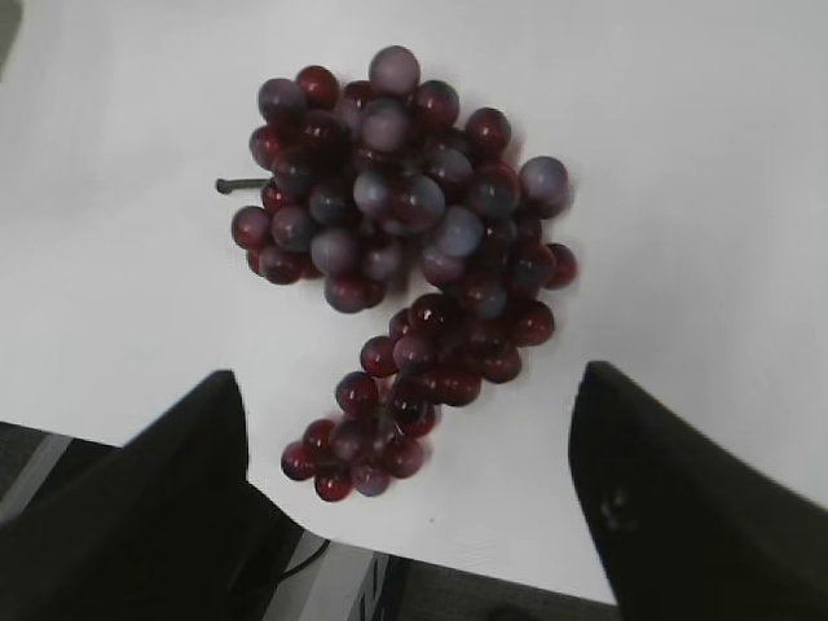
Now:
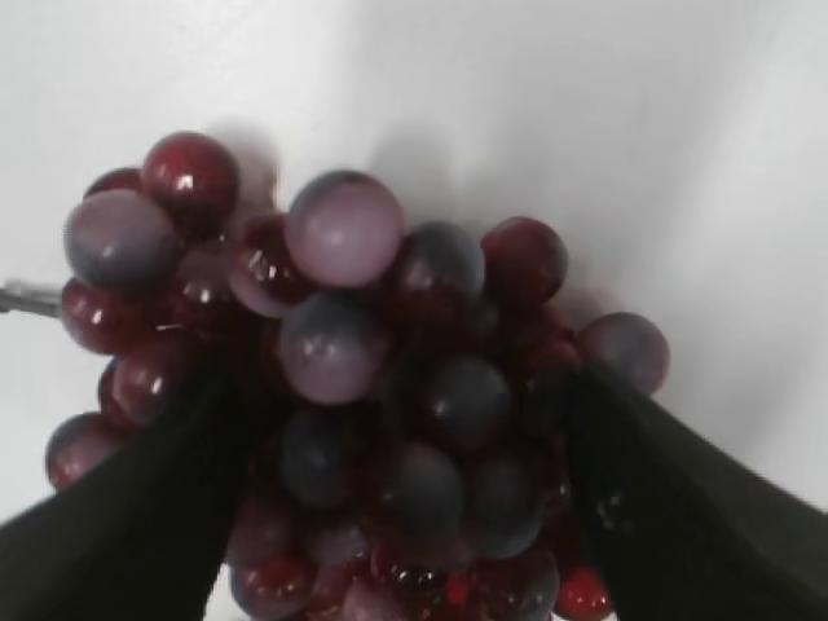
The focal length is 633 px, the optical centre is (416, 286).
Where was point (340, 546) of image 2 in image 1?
[383, 263]
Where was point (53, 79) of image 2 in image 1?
[249, 72]
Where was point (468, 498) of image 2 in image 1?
[441, 217]
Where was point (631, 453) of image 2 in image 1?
on the gripper
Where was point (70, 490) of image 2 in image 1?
on the gripper
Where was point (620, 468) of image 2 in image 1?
on the gripper
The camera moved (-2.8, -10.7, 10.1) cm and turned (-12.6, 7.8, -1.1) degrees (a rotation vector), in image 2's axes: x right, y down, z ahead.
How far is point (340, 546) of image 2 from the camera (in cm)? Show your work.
In image 1: (383, 263)
Lens distortion: small
Without the rotation = (383, 263) rotated by (12.6, -7.8, 1.1) degrees = (294, 117)
Parallax in y = 117 − 546 = -429 px
Pixels from centre = 117 − 286 = -169 px
Depth = (focal length × move down − pixels from centre × move ahead) ÷ parallax = (633 × (-10.7) − (-169) × 10.1) ÷ (-429) = (-6773.1 − (-1706.9)) ÷ (-429) = -5066.2 ÷ (-429) = 11.8 cm
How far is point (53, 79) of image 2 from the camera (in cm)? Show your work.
In image 1: (249, 72)
Lens distortion: small
Without the rotation = (249, 72) rotated by (12.6, -7.8, 1.1) degrees = (134, -120)
Parallax in y = -120 − 79 = -199 px
Pixels from centre = -120 − 286 = -406 px
Depth = (focal length × move down − pixels from centre × move ahead) ÷ parallax = (633 × (-10.7) − (-406) × 10.1) ÷ (-199) = (-6773.1 − (-4100.6)) ÷ (-199) = -2672.5 ÷ (-199) = 13.4 cm
